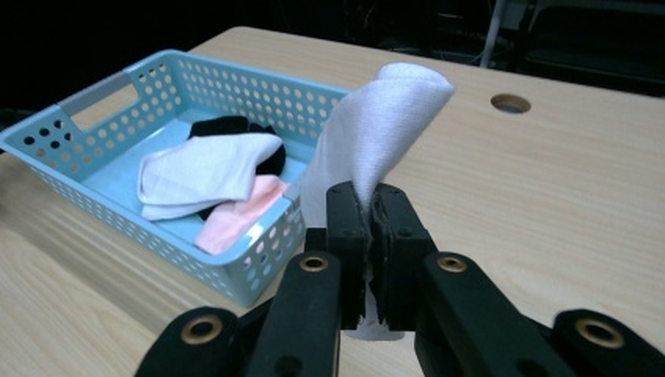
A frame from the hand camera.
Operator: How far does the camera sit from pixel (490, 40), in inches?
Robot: About 58.9 in from the camera.
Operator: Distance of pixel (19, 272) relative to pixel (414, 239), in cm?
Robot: About 38.3 cm.
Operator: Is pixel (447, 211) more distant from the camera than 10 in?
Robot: yep
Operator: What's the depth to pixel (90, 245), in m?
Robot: 0.322 m, roughly.
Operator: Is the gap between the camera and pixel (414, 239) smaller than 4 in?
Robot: yep
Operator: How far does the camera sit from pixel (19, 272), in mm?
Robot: Maybe 305 mm.
